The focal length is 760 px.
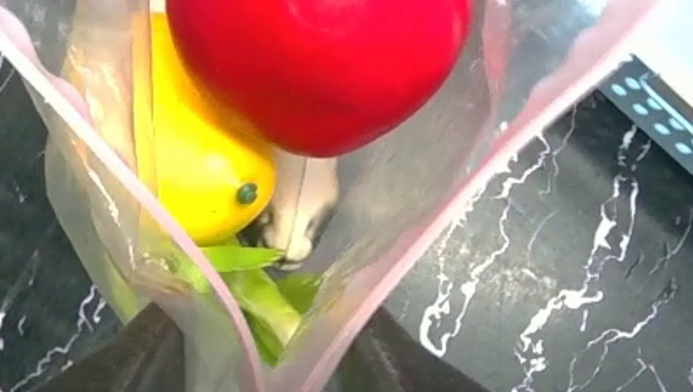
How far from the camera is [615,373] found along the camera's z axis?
412mm

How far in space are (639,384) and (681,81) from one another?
16.6 cm

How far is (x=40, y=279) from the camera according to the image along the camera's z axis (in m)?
0.384

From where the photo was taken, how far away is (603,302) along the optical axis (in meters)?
0.415

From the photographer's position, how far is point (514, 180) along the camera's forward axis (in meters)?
0.417

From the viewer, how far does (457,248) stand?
1.346 feet

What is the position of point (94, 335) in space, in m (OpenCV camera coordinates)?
(-0.132, 0.073, 0.385)

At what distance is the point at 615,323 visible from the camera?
0.415 m

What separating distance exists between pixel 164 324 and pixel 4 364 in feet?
1.014

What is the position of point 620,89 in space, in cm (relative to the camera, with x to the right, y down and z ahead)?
(13.9, -5.4, 40.0)

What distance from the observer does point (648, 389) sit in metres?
0.413

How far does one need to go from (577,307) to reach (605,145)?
0.089 m

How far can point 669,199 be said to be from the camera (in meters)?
0.425

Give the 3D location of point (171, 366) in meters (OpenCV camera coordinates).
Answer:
(-0.025, 0.024, 0.106)

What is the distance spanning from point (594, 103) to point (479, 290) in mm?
120

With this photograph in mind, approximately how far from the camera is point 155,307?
4.93 inches

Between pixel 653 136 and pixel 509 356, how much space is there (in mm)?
139
